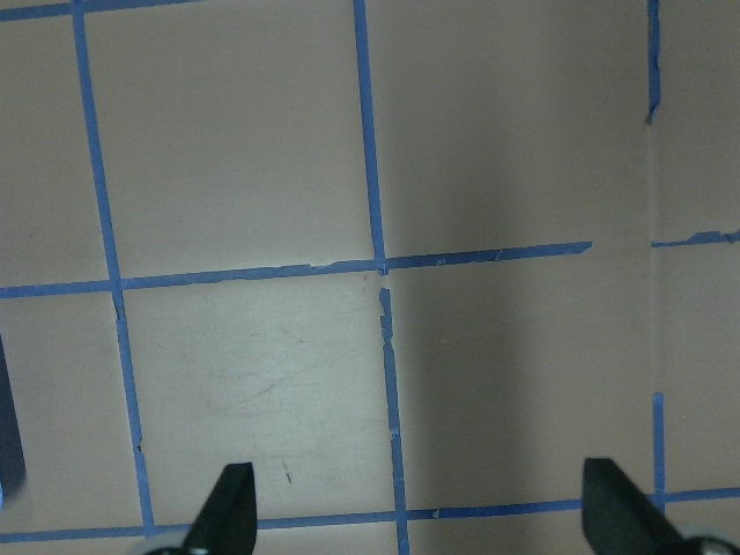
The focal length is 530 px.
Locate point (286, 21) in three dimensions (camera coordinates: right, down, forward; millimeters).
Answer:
(-76, -218, 456)

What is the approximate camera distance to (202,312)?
19.37 inches

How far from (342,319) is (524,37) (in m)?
0.289

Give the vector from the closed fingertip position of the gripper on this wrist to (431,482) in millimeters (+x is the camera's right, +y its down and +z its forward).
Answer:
(42, 137, 345)

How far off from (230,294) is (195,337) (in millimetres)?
53

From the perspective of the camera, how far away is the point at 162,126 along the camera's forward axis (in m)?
0.471

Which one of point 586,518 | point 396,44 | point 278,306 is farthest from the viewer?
point 278,306

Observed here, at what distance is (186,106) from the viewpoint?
18.42 inches

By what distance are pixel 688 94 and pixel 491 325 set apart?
10.14 inches

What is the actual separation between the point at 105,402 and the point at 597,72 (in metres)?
0.535

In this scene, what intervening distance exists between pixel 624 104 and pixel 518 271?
16.7cm

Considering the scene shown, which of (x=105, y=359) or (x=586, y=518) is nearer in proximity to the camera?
(x=586, y=518)

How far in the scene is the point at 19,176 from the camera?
0.481 m

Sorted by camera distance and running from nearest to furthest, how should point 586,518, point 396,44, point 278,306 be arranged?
point 586,518 → point 396,44 → point 278,306

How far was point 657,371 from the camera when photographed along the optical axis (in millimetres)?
484

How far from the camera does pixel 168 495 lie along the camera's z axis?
0.518 m

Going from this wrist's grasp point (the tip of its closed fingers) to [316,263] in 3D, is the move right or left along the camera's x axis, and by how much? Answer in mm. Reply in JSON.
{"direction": "left", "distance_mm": 65}

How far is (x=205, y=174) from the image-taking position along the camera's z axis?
47.5 cm

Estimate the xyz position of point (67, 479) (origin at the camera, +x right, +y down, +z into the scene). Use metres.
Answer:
(-0.299, 0.198, 0.519)

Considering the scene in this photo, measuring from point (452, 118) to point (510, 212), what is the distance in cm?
9.6

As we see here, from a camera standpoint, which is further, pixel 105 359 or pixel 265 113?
pixel 105 359

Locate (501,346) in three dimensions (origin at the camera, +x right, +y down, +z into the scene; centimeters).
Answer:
(11.5, 6.3, 48.6)

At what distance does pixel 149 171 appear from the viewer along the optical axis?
47.7cm

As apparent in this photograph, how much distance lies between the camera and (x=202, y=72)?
1.521 feet

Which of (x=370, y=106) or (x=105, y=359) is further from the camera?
(x=105, y=359)

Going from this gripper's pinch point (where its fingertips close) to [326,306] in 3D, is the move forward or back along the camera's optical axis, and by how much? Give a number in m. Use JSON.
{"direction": "forward", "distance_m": 0.327}

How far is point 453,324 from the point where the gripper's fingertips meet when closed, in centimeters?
33.0
